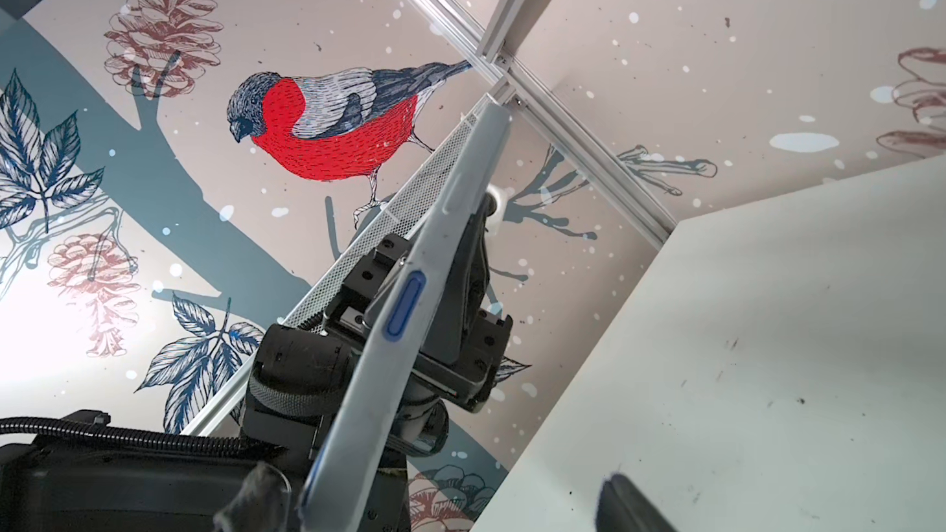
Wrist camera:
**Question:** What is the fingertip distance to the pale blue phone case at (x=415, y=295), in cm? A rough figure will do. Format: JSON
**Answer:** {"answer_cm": 5}

